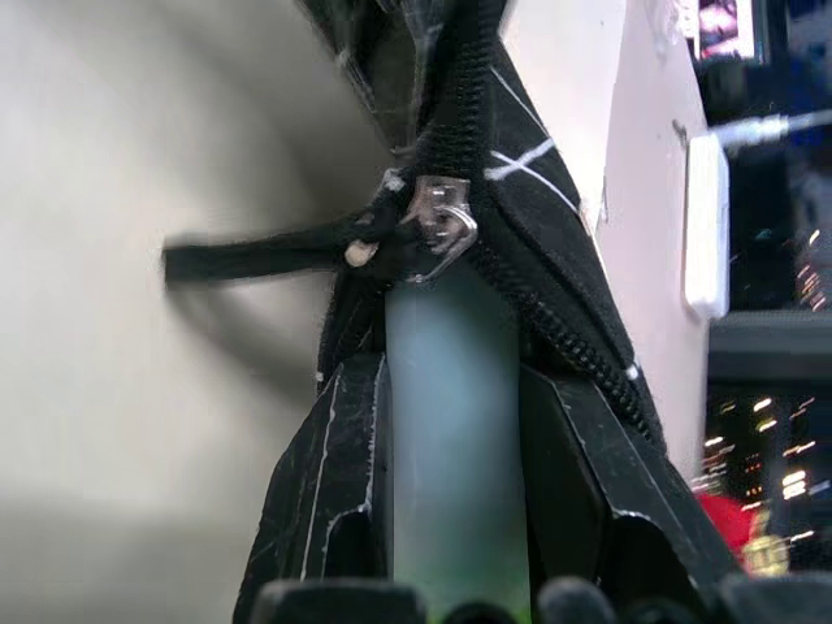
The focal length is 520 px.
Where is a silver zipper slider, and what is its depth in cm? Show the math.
Pixel: (440, 211)
Edge pixels: (436, 177), (443, 271)
Span in the image = sqrt((443 - 436)^2 + (271 - 177)^2) = 94 px
Actual span ≈ 1.4 cm
Depth = focal length * actual span / span in the image = 520 * 1.4 / 94 = 7.7 cm
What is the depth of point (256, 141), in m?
0.141
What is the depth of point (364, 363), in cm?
8.5
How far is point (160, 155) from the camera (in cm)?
12.0
